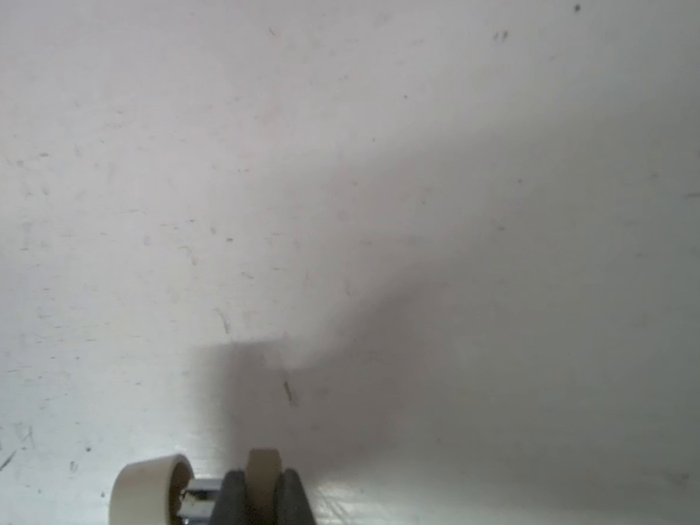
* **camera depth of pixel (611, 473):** 12.8 cm
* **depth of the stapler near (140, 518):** 9.0 cm
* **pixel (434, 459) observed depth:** 13.0 cm
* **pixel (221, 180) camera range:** 13.2 cm
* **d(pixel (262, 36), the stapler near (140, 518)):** 14.1 cm
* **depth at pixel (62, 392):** 13.2 cm
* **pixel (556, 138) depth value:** 13.1 cm
